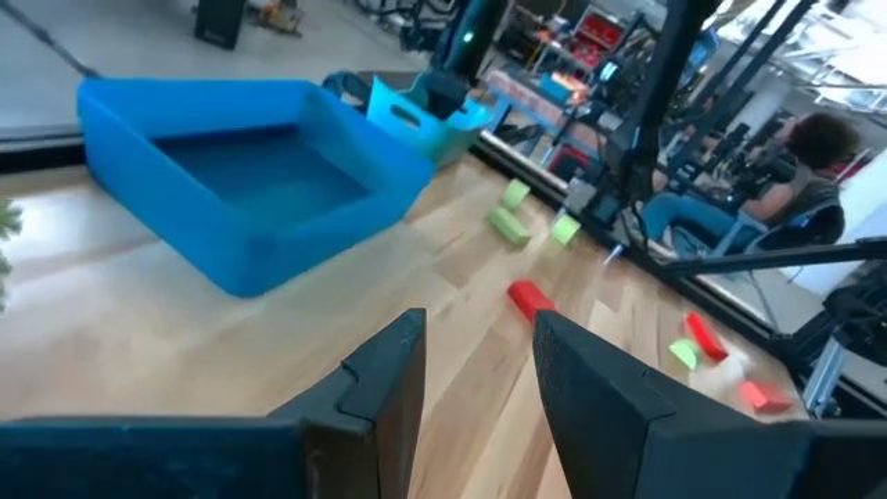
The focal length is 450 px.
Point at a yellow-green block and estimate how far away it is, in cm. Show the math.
Location: (503, 221)
Edge pixels: (493, 210), (526, 243)
Size in the image = √((526 - 493)² + (243 - 210)²) = 47 px
Real size ≈ 6.2 cm
Depth = focal length · real size / size in the image = 450 · 6.2 / 47 = 59.4 cm
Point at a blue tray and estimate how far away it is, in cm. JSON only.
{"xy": [247, 165], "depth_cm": 43.6}
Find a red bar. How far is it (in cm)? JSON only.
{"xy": [703, 334], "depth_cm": 61.5}
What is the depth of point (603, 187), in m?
0.744
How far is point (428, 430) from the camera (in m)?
0.300
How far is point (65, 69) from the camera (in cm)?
195.6
